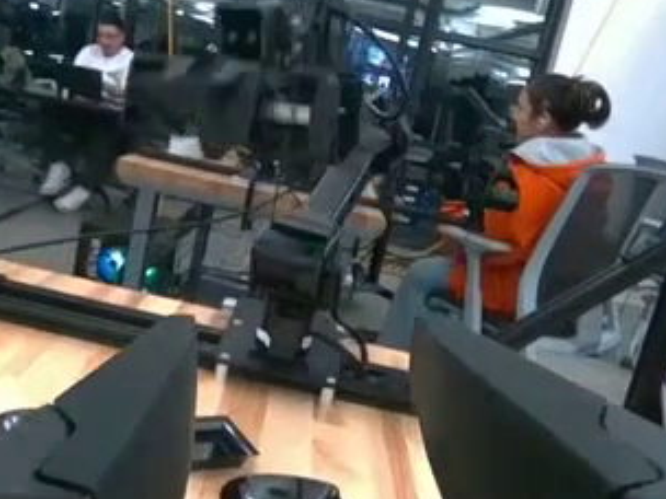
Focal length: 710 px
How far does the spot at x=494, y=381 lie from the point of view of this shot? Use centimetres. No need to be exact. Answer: 8 cm
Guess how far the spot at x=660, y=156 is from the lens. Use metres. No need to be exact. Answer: 3.93 m
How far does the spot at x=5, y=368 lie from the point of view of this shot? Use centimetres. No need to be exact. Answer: 61 cm
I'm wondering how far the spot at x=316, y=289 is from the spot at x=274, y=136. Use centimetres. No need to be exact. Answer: 24 cm
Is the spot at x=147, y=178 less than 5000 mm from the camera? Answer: yes
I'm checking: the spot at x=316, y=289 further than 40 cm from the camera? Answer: yes
